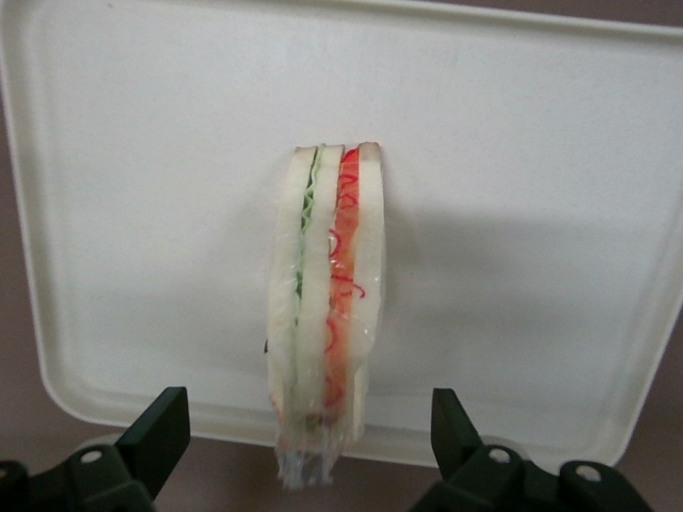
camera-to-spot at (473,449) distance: 11.2 centimeters
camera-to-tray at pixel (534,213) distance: 22.9 centimeters
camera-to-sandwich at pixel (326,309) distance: 17.1 centimeters
